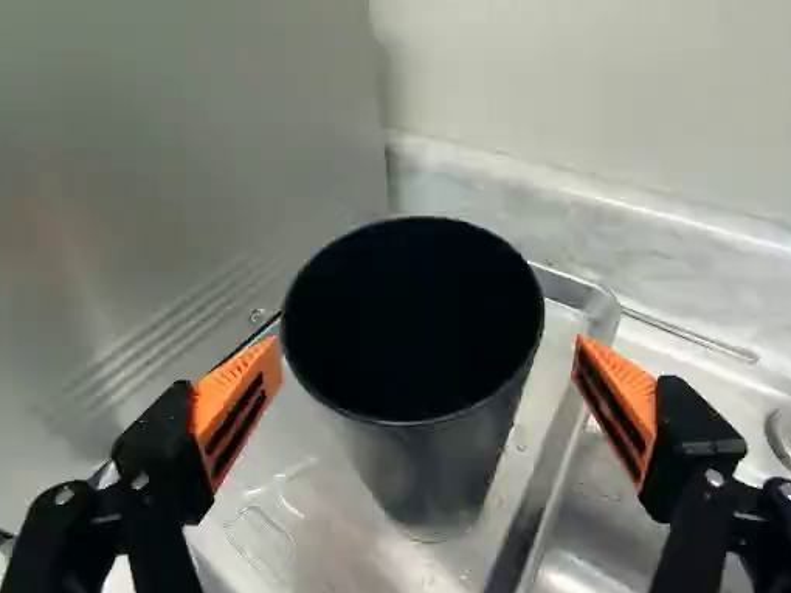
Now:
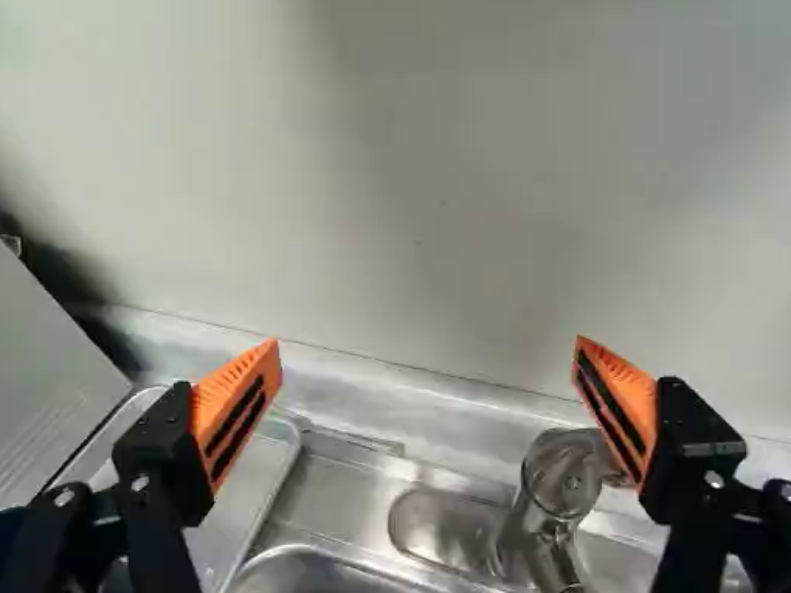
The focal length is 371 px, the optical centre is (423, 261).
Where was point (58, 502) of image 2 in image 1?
on the gripper
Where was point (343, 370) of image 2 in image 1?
[710, 223]
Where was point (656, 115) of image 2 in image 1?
out of view
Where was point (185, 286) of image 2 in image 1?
[503, 86]
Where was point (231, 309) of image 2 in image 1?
[554, 125]
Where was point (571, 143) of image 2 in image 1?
out of view
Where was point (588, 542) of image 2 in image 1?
out of view
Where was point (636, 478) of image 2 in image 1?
on the gripper
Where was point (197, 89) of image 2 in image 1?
out of view
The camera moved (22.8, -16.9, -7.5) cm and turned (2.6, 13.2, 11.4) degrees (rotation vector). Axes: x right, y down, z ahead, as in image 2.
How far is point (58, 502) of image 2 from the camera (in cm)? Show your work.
Match in image 1: it moves with the camera, so can't triangulate
Estimated depth ≈ 9.7 cm
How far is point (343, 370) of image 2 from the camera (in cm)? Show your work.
Match in image 1: (710, 223)
Lens distortion: small
Without the rotation = (710, 223) rotated by (-2.6, -13.2, -11.4) degrees = (582, 203)
Disparity in x = 582 - 343 = 239 px
Pixels from centre = 582 - 423 = 159 px
Depth = (focal length · move right - pixels from centre · move ahead) / disparity = (371 · 22.8 - 159 · (-7.5)) / 239 = (8458.8 - (-1192.5)) / 239 = 9651.3 / 239 = 40.4 cm
